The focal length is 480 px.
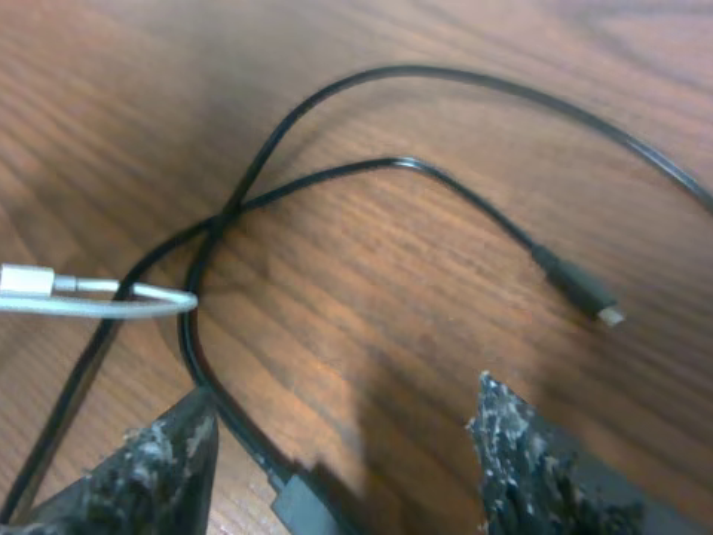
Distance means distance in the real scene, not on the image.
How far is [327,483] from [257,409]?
0.108 ft

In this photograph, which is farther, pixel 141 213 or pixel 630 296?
pixel 141 213

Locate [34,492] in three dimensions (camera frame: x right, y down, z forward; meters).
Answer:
(-0.105, 0.074, 0.153)

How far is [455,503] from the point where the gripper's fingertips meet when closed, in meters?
0.064

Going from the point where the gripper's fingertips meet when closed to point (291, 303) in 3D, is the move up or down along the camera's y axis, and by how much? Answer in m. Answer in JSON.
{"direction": "up", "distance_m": 0.021}

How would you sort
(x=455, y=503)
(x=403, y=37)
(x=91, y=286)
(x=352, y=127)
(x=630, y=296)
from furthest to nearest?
(x=403, y=37), (x=352, y=127), (x=91, y=286), (x=630, y=296), (x=455, y=503)

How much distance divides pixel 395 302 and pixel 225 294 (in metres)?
0.065

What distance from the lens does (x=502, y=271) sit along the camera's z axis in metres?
0.174

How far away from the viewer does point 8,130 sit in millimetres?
246

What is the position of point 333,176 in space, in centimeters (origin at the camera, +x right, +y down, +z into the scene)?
(-1.0, -3.9, 20.4)

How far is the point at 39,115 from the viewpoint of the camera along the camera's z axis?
249mm

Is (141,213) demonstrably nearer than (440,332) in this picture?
No

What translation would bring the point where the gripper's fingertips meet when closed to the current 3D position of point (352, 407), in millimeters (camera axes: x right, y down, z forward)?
(3, 11, 61)

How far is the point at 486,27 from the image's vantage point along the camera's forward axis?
242 mm

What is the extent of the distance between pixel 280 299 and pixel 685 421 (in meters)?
0.133

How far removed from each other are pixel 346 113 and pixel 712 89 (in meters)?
0.154

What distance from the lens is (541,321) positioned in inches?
6.44

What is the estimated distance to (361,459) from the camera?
14.8 centimetres

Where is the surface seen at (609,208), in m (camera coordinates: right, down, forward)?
(0.094, -0.022, 0.182)

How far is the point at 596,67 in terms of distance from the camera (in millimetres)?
219

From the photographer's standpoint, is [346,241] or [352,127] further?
[352,127]

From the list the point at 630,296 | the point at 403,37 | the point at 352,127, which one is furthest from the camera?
the point at 403,37

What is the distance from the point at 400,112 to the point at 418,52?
0.138 feet

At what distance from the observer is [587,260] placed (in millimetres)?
172

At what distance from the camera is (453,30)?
0.243 m

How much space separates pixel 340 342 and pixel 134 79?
19.2cm

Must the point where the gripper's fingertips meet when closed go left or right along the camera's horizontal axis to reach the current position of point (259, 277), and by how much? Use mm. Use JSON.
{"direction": "left", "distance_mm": 33}
